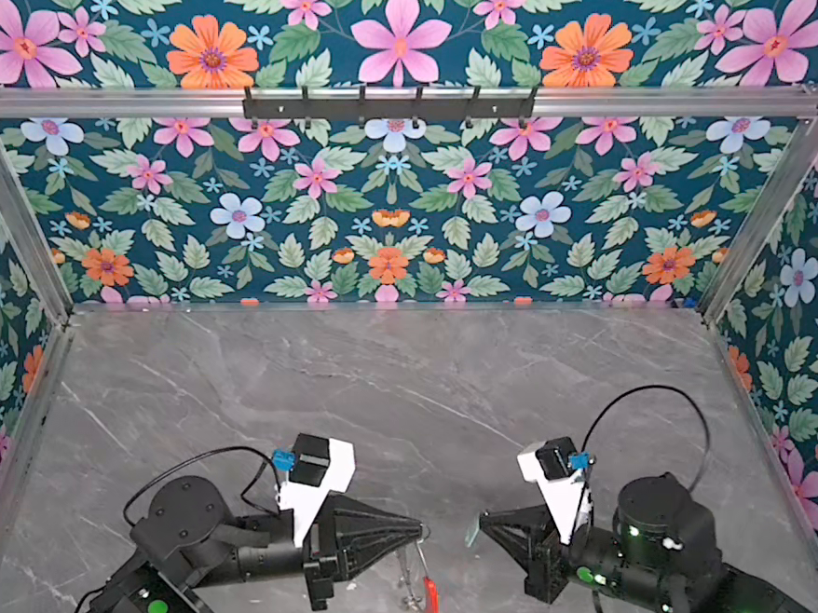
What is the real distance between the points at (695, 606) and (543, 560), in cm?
12.6
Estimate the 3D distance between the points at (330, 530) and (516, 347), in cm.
70.5
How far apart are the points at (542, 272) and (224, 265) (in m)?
0.565
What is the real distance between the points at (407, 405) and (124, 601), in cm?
62.7
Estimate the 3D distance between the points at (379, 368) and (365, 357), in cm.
3.4
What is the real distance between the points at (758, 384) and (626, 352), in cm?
21.8
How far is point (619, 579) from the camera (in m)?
0.606
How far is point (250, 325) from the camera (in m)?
1.214
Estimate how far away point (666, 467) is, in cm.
103.3
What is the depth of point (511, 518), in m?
0.718
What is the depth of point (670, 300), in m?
1.267
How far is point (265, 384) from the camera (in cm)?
112.7
